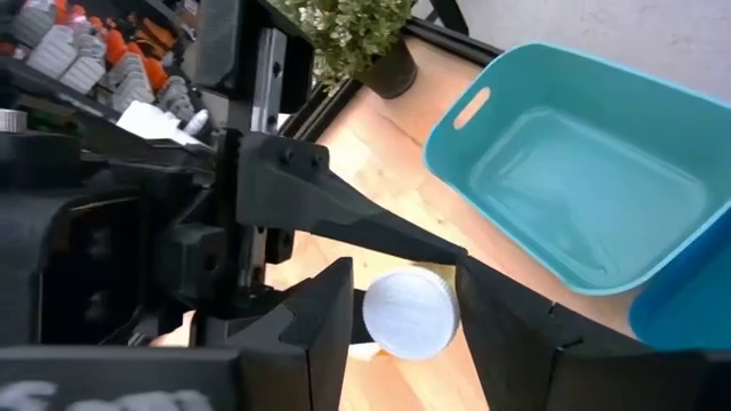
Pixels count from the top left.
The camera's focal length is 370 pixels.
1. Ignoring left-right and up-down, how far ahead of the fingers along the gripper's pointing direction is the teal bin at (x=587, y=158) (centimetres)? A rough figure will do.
23 centimetres
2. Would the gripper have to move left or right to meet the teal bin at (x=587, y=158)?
right
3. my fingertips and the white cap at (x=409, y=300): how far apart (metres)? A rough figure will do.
0.01 metres
